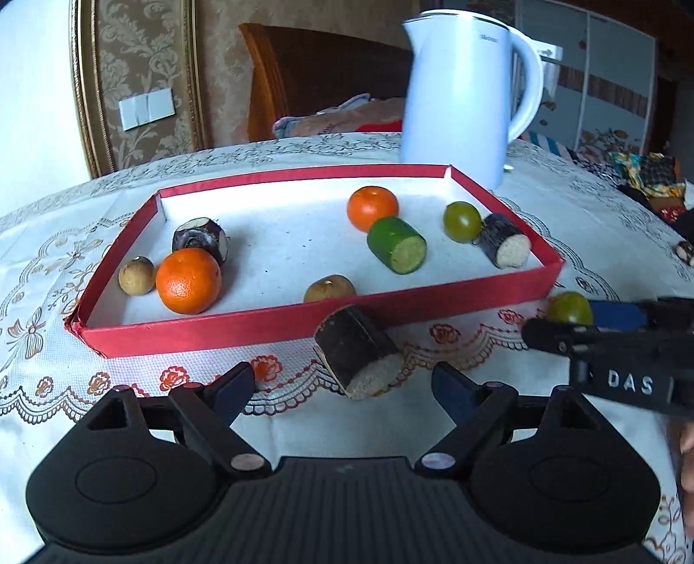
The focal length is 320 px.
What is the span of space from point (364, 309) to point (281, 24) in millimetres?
1414

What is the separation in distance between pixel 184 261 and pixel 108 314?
0.232 feet

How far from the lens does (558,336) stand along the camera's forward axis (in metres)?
0.140

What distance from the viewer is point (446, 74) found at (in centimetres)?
31.0

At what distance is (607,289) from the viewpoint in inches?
8.62

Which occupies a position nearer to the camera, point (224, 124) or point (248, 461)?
point (248, 461)

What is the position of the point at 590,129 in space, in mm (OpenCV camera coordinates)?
(2478, -1596, 2252)

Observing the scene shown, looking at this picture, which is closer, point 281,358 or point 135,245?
point 281,358

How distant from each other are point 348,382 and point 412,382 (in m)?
0.040

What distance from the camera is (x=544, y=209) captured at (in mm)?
336

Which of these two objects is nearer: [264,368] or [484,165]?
[264,368]

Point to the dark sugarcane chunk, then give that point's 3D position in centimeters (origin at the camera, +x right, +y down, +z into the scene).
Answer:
(358, 352), at (0.7, 2.7, 14.0)

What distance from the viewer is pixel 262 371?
164 mm

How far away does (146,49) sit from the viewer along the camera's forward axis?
0.595 m

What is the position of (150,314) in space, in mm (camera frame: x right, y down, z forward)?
(-130, 17, 192)

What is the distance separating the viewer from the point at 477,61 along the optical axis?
28.8cm

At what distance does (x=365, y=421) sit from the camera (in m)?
0.143

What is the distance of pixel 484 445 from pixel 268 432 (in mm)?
101
